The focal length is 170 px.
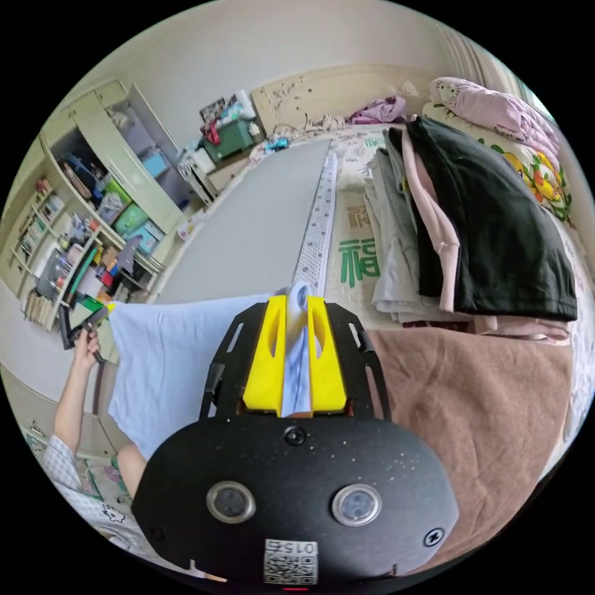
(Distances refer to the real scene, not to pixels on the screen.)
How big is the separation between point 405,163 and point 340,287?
0.866 ft

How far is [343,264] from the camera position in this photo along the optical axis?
0.33m

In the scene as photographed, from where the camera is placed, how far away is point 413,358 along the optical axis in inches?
6.03

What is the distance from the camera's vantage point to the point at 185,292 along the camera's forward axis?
42.6 cm

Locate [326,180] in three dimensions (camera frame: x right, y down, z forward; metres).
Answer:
(0.101, -0.409, 0.512)

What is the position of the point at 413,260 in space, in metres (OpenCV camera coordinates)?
(0.173, -0.059, 0.221)

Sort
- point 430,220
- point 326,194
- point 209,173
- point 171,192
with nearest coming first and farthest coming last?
point 430,220 < point 326,194 < point 209,173 < point 171,192

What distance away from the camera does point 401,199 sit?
10.21 inches

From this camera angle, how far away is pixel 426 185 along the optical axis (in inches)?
7.53

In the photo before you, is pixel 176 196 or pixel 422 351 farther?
pixel 176 196

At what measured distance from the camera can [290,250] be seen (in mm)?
375

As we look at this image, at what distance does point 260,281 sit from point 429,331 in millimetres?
299

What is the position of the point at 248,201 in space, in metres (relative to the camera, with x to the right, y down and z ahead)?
(-0.192, -0.392, 0.611)

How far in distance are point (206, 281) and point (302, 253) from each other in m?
0.26

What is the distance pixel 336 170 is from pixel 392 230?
1.529 ft

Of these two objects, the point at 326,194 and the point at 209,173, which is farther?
the point at 209,173

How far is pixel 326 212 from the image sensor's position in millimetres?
413

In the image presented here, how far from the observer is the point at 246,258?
400 mm

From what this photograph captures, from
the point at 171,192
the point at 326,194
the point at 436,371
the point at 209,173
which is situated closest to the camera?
the point at 436,371

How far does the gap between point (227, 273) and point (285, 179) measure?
50.7 cm

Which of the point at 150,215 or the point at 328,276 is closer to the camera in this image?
the point at 328,276

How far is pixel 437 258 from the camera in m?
0.18

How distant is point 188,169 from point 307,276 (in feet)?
6.95
